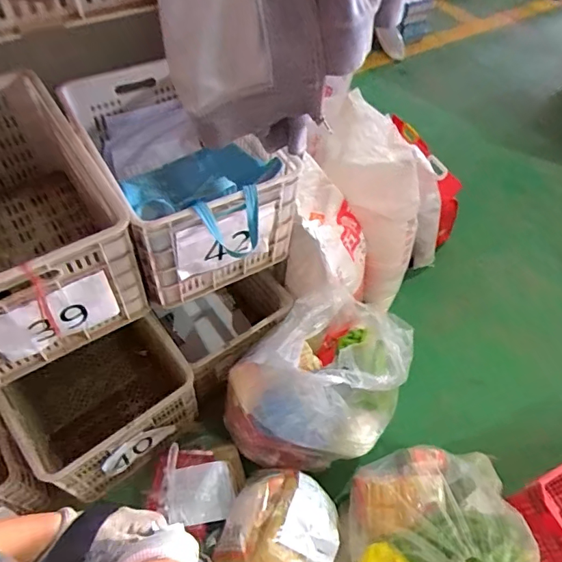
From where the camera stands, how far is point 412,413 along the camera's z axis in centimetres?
145.1

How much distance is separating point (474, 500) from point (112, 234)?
1.152m

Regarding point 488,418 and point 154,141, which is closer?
point 154,141

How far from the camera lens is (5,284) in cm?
67.7

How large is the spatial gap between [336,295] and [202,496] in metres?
0.647

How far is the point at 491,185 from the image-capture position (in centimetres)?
211.2

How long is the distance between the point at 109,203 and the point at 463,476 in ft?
3.733

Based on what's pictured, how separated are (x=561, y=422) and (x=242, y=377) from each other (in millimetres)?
1100

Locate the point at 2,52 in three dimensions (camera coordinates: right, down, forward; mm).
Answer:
(-543, -446, 887)

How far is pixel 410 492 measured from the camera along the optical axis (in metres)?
1.166

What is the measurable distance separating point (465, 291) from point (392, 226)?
0.585m

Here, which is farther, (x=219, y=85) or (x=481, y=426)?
(x=481, y=426)

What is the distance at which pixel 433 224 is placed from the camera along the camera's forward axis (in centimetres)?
159.1

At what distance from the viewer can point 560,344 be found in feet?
5.717

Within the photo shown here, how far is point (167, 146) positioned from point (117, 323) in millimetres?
484

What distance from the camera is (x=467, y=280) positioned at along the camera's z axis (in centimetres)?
183.0

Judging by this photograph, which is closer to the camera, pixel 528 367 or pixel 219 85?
pixel 219 85

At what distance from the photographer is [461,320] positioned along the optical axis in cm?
171.7

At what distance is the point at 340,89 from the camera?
1.310 meters

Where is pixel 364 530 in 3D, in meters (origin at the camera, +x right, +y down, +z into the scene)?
(0.206, 0.614, 1.117)

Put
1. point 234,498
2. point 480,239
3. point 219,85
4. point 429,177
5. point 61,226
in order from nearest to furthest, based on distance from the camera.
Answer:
point 219,85
point 61,226
point 234,498
point 429,177
point 480,239

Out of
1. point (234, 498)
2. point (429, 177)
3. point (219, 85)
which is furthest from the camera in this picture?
point (429, 177)

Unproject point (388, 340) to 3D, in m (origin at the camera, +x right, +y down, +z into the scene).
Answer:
(0.273, 0.151, 1.152)
